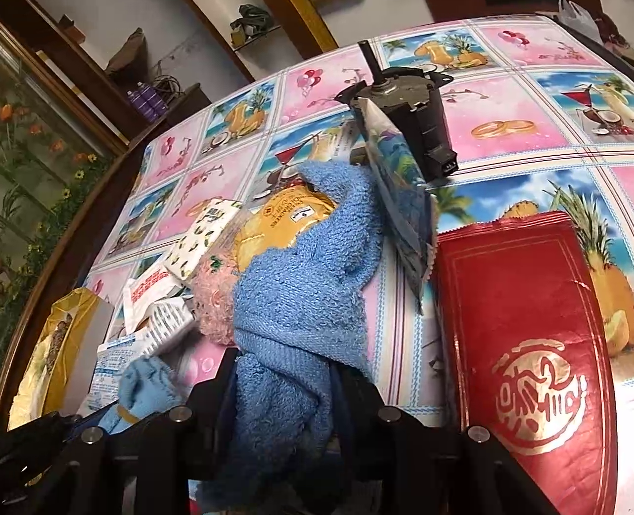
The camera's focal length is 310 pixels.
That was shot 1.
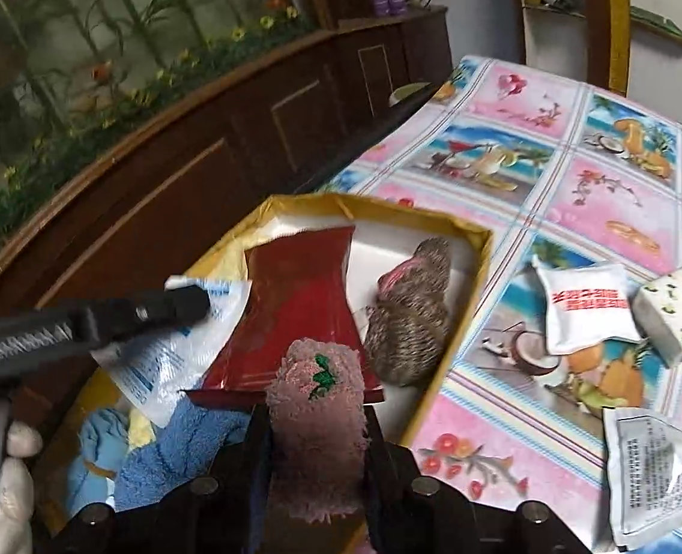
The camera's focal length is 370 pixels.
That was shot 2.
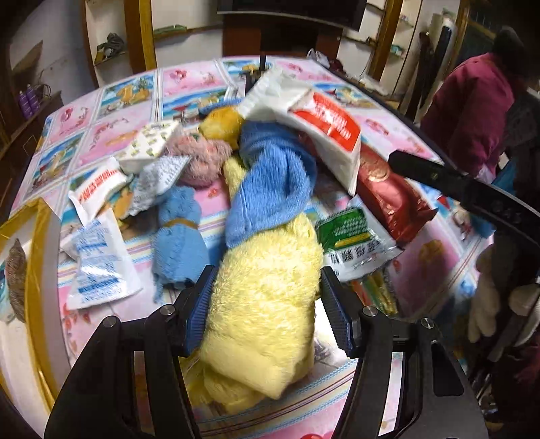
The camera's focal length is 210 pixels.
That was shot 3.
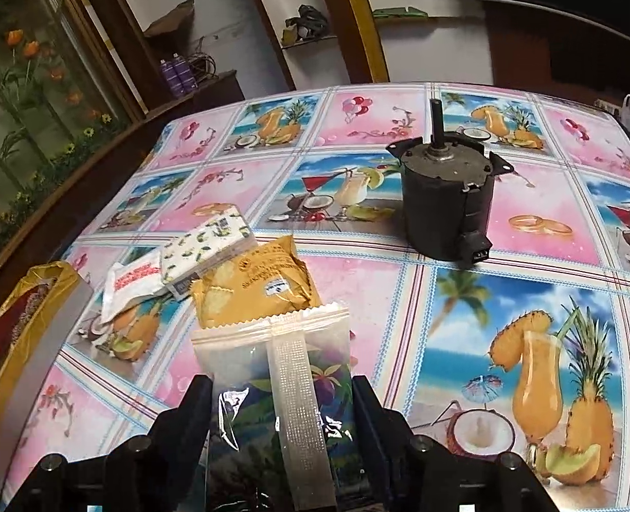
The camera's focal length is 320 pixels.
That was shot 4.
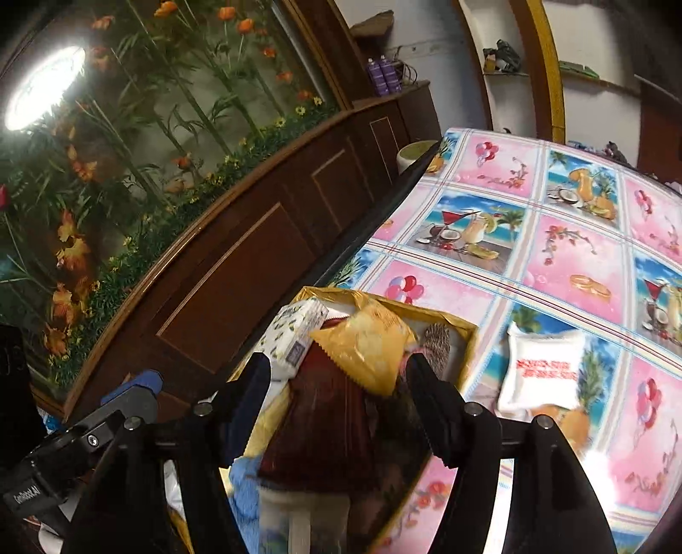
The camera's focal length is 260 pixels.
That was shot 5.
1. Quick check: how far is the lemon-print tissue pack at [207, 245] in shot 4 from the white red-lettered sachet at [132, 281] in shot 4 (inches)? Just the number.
3.3
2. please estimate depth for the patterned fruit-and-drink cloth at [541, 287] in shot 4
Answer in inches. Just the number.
6.1
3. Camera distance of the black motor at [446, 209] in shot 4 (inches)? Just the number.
6.3
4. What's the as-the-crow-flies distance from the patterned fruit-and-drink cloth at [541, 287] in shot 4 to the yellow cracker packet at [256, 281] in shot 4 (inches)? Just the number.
6.7
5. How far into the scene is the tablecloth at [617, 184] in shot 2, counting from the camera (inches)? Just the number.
11.0
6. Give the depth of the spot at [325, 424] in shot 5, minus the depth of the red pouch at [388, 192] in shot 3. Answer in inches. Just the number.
-0.9
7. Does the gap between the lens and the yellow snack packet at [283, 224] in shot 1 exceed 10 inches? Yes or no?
no
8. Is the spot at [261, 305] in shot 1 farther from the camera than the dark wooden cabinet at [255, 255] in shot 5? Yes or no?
no
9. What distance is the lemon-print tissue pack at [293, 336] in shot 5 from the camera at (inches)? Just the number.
7.8
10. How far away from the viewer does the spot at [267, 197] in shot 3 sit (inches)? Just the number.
5.6
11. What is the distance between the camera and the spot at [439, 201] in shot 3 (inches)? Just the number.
8.3
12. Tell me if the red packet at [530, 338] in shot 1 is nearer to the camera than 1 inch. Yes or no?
no
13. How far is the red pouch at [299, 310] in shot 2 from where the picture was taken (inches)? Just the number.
6.8
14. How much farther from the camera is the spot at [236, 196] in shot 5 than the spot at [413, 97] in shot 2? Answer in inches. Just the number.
14.4
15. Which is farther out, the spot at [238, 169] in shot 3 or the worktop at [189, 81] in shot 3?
worktop at [189, 81] in shot 3
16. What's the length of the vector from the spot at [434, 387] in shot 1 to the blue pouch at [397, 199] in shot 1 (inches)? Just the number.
3.1
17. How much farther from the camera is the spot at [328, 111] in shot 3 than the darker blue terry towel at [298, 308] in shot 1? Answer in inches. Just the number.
1.8
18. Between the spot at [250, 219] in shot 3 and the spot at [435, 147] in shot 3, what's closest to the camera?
spot at [250, 219] in shot 3
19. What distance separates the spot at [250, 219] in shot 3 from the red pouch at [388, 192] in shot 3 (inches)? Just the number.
5.3
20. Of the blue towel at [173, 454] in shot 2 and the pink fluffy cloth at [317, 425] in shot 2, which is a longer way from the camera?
blue towel
